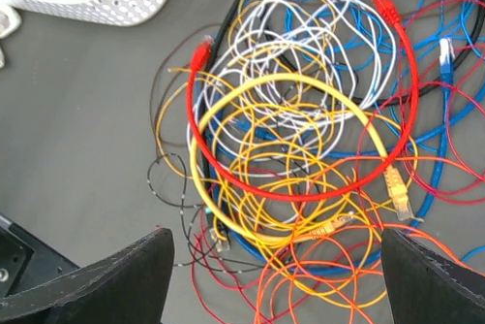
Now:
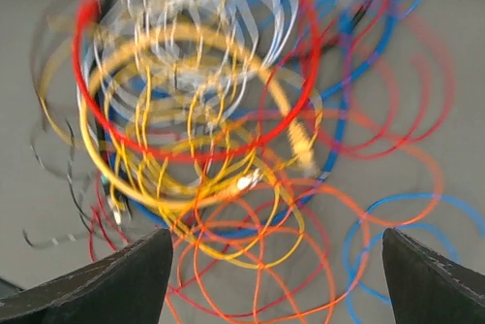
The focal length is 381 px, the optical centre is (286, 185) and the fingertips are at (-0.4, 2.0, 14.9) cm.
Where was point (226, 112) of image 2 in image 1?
[323, 154]
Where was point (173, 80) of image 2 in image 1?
[274, 121]
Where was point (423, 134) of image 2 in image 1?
out of view
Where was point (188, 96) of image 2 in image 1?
[287, 137]
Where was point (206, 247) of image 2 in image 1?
[299, 283]
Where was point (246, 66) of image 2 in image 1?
[343, 109]
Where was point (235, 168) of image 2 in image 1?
[330, 208]
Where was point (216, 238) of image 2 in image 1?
[309, 274]
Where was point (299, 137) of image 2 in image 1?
[395, 180]
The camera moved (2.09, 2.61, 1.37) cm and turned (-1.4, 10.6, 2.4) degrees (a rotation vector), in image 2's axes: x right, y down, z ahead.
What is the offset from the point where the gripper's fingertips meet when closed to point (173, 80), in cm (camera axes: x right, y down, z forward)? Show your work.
In image 1: (274, 121)
Lens distortion: small
With the camera's turn undone = (274, 121) rotated by (1.4, -10.6, -2.4) degrees = (199, 112)
Parallax in y = 112 - 80 = 32 px
Pixels from centre = 112 - 185 = -73 px
Depth = (focal length · move down - pixels from centre · move ahead) / parallax = (381 · 2.61 - (-73) · 1.37) / 32 = (994.41 - (-100.01)) / 32 = 1094.42 / 32 = 34.2 cm
Right of the camera = (x - centre x) · depth / focal length = (173 - 286) · 34.2 / 381 = -10.1 cm
Down from the camera = (y - centre y) · depth / focal length = (80 - 185) · 34.2 / 381 = -9.4 cm
Offset = (right, down, depth) - fingertips = (-10.1, -9.4, 34.2) - (-0.4, 2.0, 14.9) = (-9.7, -11.4, 19.3) cm
Between the fingers? no
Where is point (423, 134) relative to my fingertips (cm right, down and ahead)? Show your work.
In image 1: out of view, so can't triangulate
Depth by eye ≈ 32.6 cm
Right of the camera = (x - centre x) · depth / focal length = (423 - 286) · 32.6 / 381 = 11.7 cm
Down from the camera = (y - centre y) · depth / focal length = (134 - 185) · 32.6 / 381 = -4.4 cm
Offset = (right, down, depth) - fingertips = (11.7, -4.4, 32.6) - (-0.4, 2.0, 14.9) = (12.1, -6.4, 17.7) cm
Between the fingers? no
